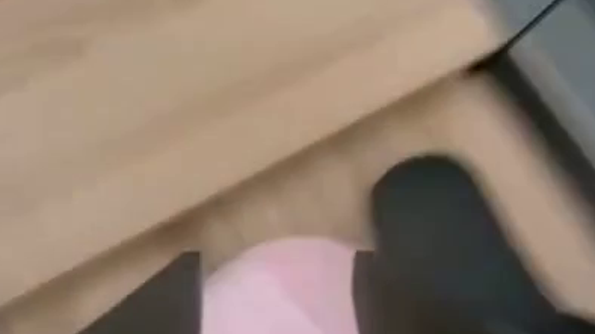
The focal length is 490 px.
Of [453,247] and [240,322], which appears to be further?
[453,247]

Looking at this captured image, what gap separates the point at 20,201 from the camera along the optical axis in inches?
10.85

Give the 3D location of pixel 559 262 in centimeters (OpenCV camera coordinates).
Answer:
(17.3, 6.4, 34.6)

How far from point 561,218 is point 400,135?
121 mm

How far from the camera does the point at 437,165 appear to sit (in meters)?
0.33

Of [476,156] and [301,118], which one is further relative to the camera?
[476,156]

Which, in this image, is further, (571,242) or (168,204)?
(571,242)

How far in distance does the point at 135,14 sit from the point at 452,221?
0.25m

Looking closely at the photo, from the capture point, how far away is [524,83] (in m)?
0.36

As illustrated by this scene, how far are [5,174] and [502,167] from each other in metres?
0.33

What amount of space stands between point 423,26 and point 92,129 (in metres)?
0.23

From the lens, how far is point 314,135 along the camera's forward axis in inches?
12.20

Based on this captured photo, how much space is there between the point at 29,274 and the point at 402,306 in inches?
10.00

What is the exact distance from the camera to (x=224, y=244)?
0.32 metres

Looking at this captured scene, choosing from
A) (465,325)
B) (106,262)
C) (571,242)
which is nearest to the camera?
(465,325)

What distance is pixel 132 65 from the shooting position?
0.31 metres

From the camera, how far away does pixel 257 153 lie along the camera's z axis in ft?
0.99

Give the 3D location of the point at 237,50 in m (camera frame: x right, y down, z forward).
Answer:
(-0.040, -0.076, 0.320)

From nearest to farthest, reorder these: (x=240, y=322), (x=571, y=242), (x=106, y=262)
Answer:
(x=240, y=322), (x=106, y=262), (x=571, y=242)

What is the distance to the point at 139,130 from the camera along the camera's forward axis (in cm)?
29.7

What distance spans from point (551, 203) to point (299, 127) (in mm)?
186

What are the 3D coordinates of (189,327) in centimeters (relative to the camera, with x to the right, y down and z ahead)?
(-1.9, 2.8, 8.3)

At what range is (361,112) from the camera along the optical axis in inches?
12.52
